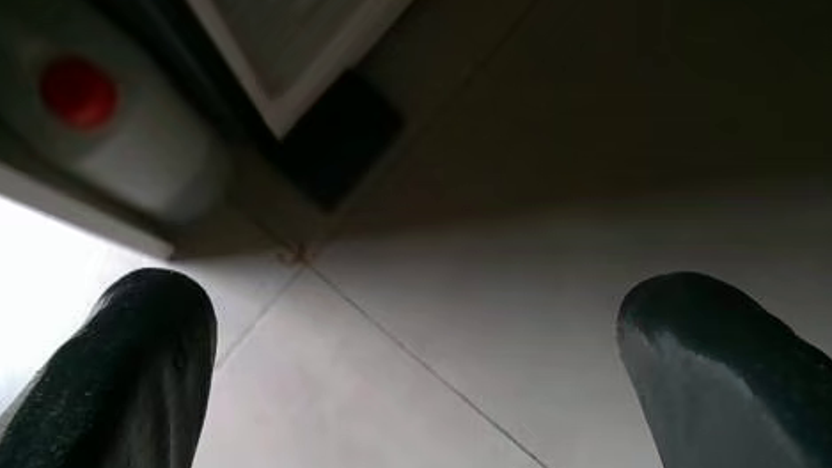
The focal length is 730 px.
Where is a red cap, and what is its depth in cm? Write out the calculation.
Pixel: (86, 107)
Edge pixels: (58, 116), (98, 66)
Span in pixels = √((98 − 58)² + (116 − 66)²) = 64 px
Actual span ≈ 4.1 cm
Distance = focal length × actual span / span in pixels = 730 × 4.1 / 64 = 46.8 cm
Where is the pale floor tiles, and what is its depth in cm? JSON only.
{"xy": [369, 389], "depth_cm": 65.5}
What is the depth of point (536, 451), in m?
0.632
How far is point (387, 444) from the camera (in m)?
0.648
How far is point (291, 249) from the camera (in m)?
0.677
